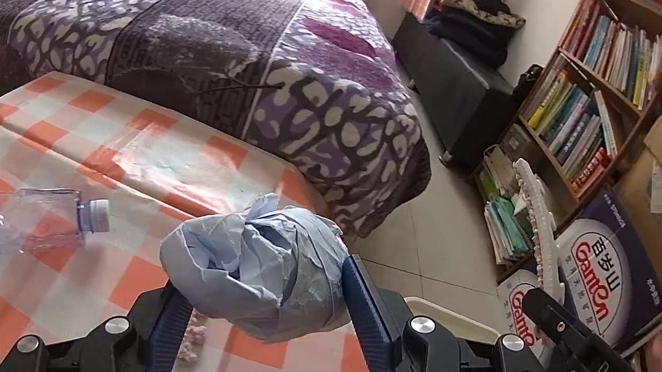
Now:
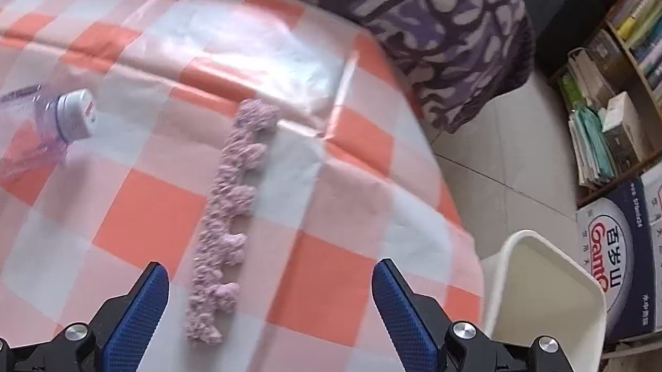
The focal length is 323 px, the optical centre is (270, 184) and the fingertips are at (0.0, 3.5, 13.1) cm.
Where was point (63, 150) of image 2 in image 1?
[84, 237]
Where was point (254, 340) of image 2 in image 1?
[217, 363]
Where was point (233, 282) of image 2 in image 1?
[202, 325]
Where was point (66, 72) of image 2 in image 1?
[83, 181]
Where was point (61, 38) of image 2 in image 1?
[76, 152]
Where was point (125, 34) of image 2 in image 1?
[124, 160]
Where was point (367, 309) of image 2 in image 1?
[289, 343]
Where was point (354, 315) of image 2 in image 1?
[281, 347]
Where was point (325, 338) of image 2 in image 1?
[262, 362]
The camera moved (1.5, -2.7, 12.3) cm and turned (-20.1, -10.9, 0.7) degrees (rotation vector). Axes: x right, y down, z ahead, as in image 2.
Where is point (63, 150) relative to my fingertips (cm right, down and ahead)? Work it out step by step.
Same point in image 1: (84, 237)
Lens distortion: large, but it mostly cancels out here
Without the rotation = (84, 237) rotated by (20.1, 10.9, -0.7) degrees = (158, 124)
Disparity in x = 158 - 63 = 95 px
Pixels from centre = 158 - 270 = -112 px
Depth = (focal length * move right - pixels from centre * move ahead) / disparity = (323 * 1.5 - (-112) * 12.3) / 95 = (484.5 - (-1377.6)) / 95 = 1862.1 / 95 = 19.6 cm
Right of the camera: about -14.9 cm
Down from the camera: about -2.4 cm
From the fingertips = (right, down, depth) - fingertips = (-14.9, -2.4, 19.6) - (0.0, 3.5, 13.1) = (-14.9, -5.9, 6.5) cm
Between the fingers? no
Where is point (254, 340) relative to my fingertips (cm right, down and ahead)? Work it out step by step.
Same point in image 1: (217, 363)
Lens distortion: too large to triangulate
Depth by eye: about 16.4 cm
Right of the camera: about -0.9 cm
Down from the camera: about 8.7 cm
From the fingertips = (right, down, depth) - fingertips = (-0.9, 8.7, 16.4) - (0.0, 3.5, 13.1) = (-0.9, 5.2, 3.3) cm
Between the fingers? no
